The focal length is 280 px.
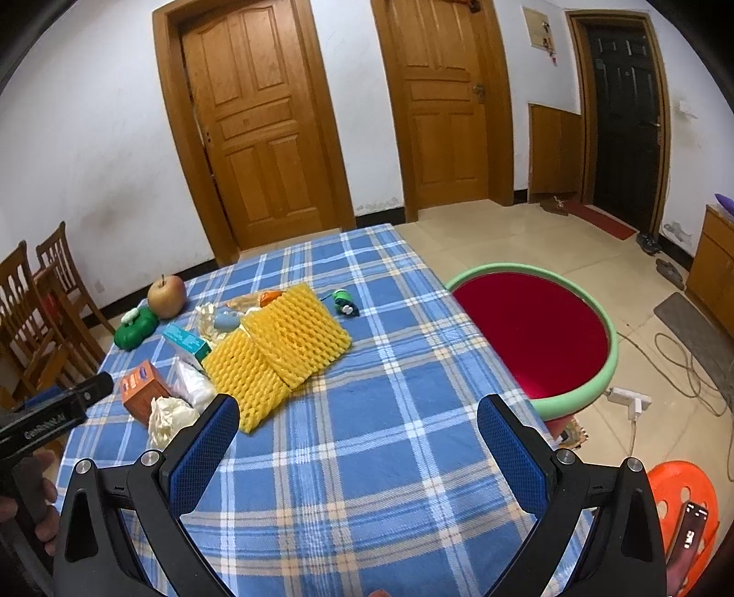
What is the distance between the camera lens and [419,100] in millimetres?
1561

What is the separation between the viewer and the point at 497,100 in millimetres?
1488

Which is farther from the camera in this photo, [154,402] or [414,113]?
[414,113]

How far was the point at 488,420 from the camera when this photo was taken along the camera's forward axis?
95 millimetres

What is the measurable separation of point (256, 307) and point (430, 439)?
0.679 feet

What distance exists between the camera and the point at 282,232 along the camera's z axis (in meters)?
1.99

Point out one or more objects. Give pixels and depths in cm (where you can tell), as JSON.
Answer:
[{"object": "yellow foam nets", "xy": [280, 347]}, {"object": "red basin", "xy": [542, 331], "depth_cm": 38.0}]

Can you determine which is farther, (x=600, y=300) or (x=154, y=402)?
(x=600, y=300)

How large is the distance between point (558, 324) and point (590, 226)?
205.6 cm

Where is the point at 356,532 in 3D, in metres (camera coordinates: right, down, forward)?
(-0.003, 0.138, 0.141)

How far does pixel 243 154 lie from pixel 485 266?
1877 millimetres

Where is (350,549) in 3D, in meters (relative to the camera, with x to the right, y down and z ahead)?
(-0.006, 0.146, 0.132)

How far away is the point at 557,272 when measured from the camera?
3.983 feet

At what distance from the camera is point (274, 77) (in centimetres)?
129.4

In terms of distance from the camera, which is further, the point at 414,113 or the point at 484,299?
the point at 414,113

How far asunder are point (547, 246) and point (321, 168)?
1551mm

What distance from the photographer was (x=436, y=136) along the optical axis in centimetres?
175.5

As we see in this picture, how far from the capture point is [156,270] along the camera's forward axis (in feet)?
5.39
